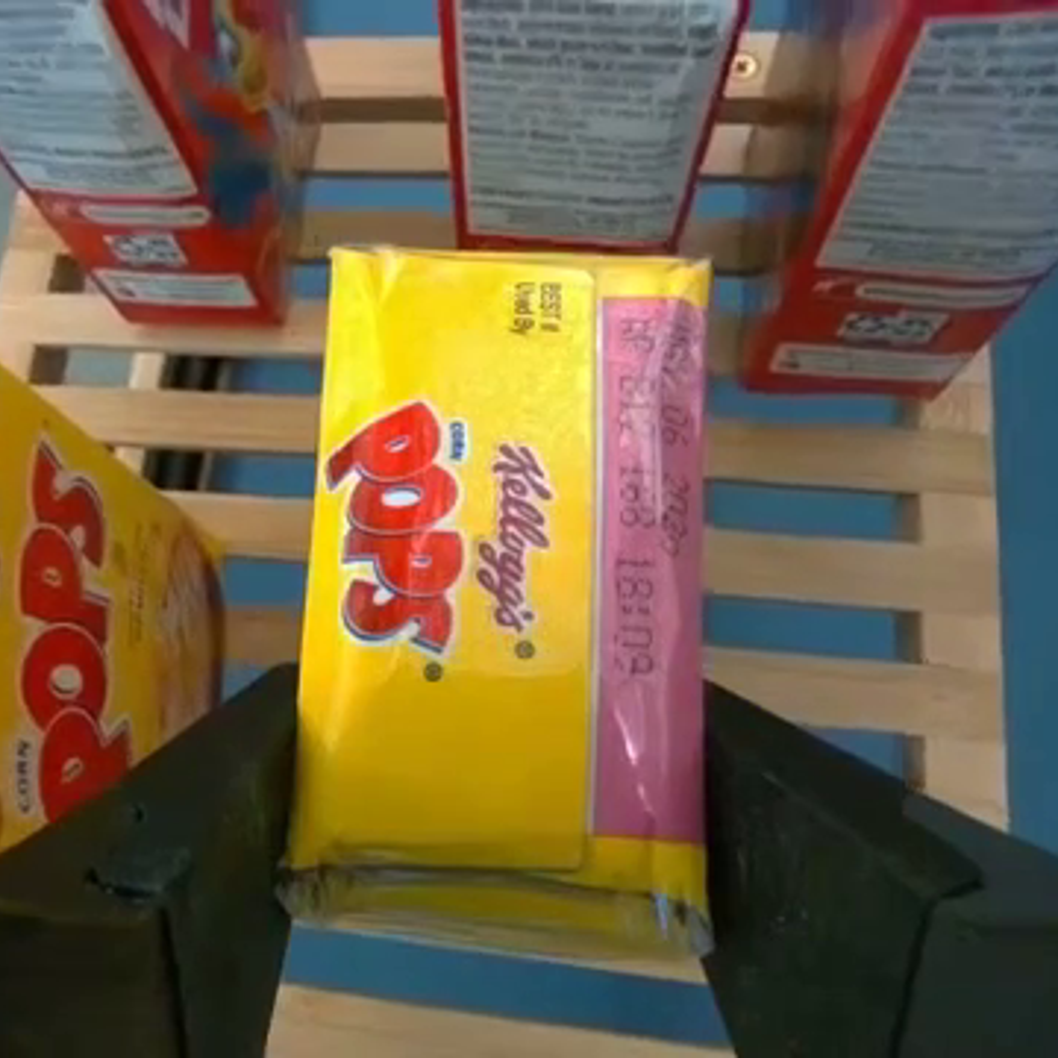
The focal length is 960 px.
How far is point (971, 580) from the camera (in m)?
0.206
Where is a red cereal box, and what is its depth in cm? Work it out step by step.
Position in the image: (583, 77)
Endpoints: (451, 126), (709, 126)
Size in the image = 709 - 451 = 258 px
True size ≈ 3.8 cm
Distance from the camera = focal length · true size / size in the image = 960 · 3.8 / 258 = 14.1 cm
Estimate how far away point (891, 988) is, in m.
0.061
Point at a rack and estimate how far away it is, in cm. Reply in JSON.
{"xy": [924, 574], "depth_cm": 20.7}
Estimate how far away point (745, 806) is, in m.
0.080
